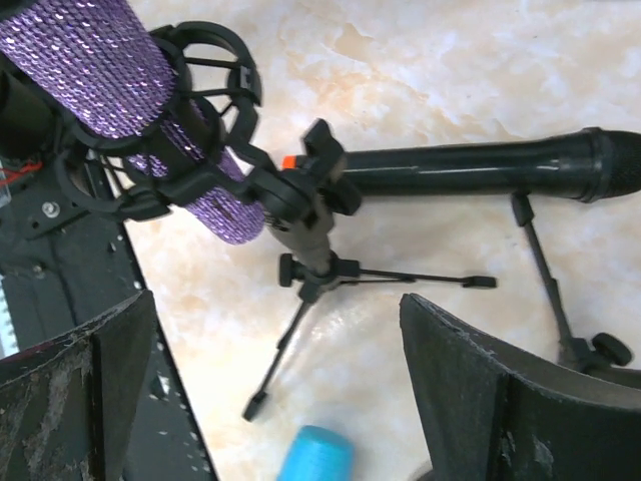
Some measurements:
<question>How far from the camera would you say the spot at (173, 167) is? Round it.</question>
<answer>About 16 centimeters</answer>
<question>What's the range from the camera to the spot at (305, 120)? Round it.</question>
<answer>About 36 centimeters</answer>
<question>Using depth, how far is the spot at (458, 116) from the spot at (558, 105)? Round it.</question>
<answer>About 7 centimeters</answer>
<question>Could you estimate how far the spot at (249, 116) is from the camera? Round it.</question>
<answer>About 17 centimeters</answer>
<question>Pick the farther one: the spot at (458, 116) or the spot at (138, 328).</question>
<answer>The spot at (458, 116)</answer>
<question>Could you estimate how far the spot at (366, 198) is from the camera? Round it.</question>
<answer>About 34 centimeters</answer>
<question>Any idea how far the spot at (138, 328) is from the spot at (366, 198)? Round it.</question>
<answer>About 24 centimeters</answer>
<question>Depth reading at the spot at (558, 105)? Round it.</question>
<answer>About 34 centimeters</answer>
